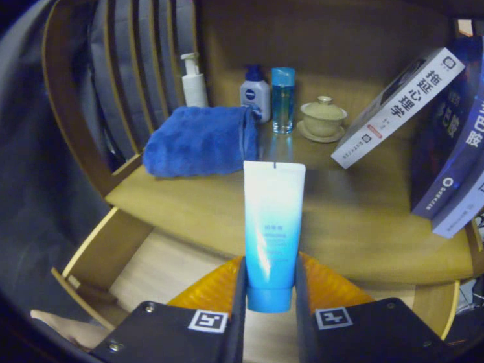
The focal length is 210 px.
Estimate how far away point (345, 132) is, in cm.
36.8
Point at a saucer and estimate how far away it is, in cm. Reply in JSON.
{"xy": [308, 135], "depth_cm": 36.4}
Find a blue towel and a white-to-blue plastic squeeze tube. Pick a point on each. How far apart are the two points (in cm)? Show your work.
Blue towel: at (202, 143), depth ≈ 26.7 cm
White-to-blue plastic squeeze tube: at (274, 179), depth ≈ 11.7 cm
Offset across the image ≈ 10.6 cm
Depth offset = 26.7 − 11.7 = 15.0 cm
Distance = √(offset across the image² + depth offset²) = √(10.6² + 15.0²) = 18.4 cm
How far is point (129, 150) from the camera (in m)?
0.581
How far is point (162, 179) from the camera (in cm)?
28.9
